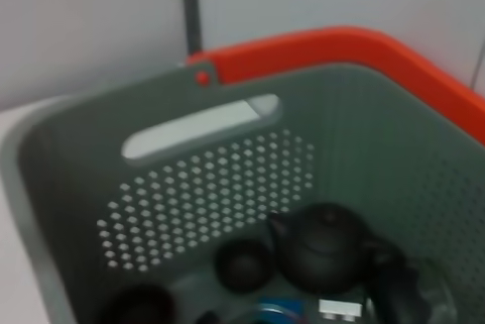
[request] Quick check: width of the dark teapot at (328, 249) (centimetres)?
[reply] about 8.0 cm
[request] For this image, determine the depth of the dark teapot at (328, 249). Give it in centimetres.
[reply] about 45.3 cm
